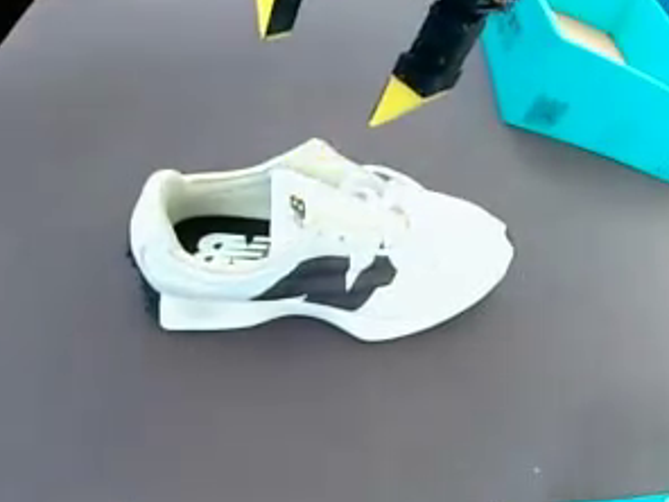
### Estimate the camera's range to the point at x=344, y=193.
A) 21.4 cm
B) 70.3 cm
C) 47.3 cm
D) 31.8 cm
D) 31.8 cm

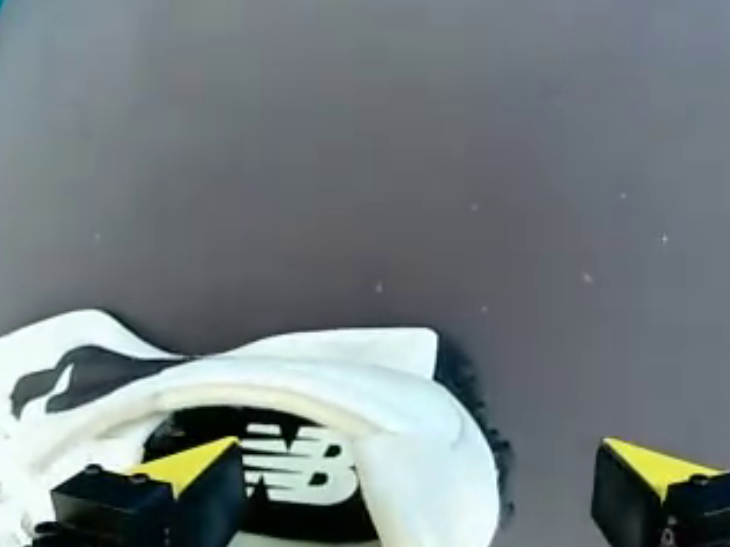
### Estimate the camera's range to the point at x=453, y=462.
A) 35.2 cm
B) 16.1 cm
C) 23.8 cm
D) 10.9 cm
D) 10.9 cm

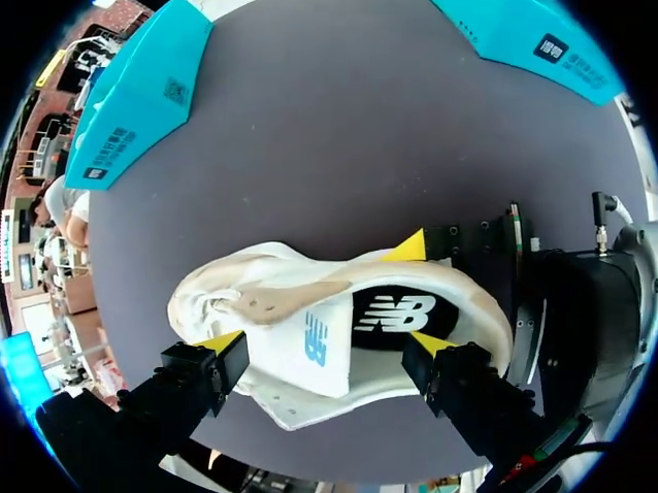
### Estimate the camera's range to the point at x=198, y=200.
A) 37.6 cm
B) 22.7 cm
B) 22.7 cm

